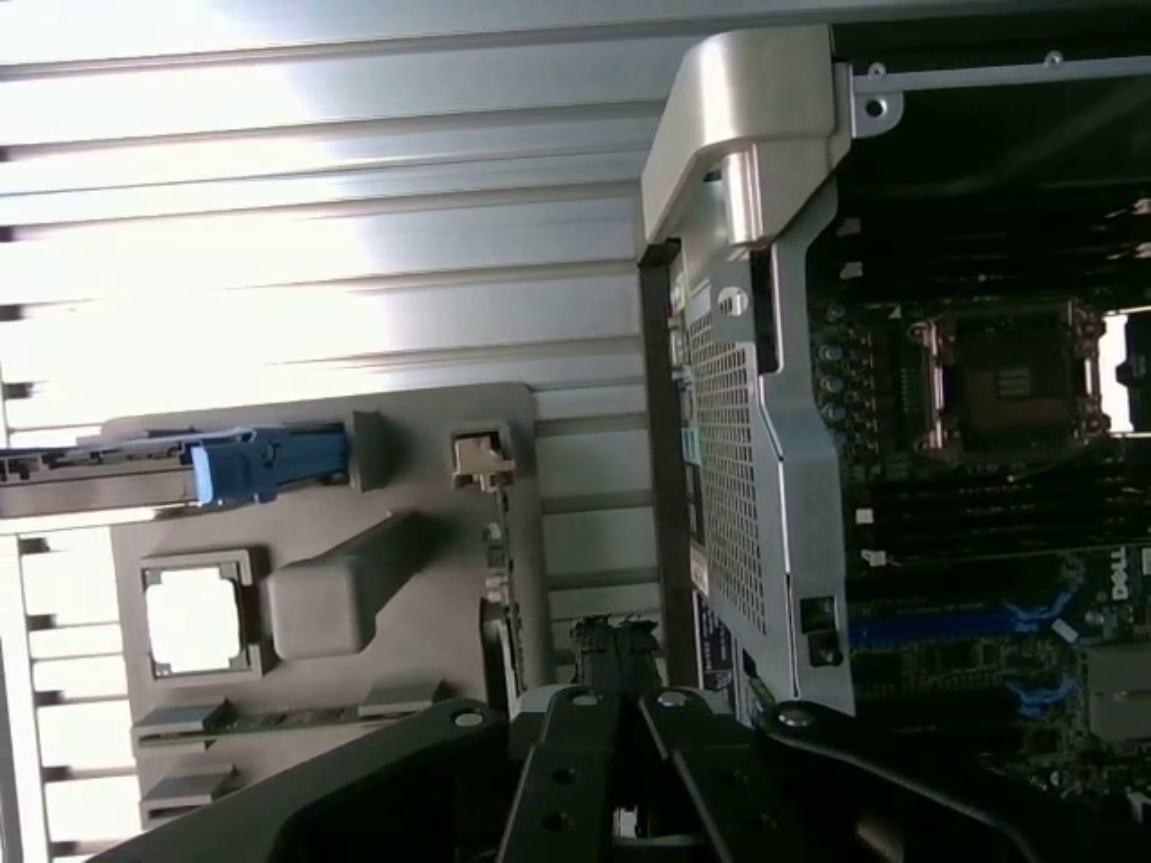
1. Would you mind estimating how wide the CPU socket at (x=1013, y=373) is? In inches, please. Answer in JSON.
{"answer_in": 3.3}
